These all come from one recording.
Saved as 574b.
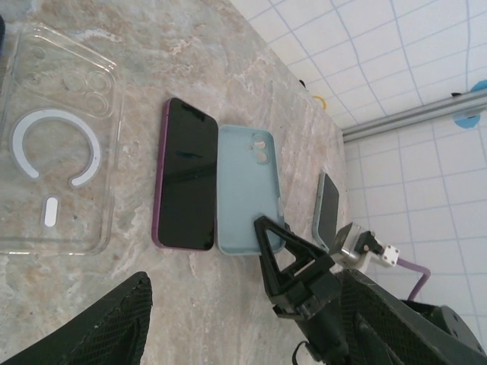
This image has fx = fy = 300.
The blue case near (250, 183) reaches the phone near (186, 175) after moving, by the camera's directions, 0.06 m to the left, 0.01 m up and 0.06 m back.
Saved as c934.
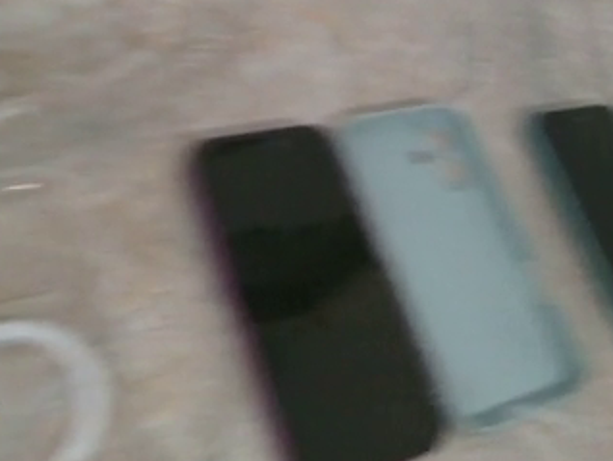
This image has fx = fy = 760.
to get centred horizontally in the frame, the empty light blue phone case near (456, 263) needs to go left.
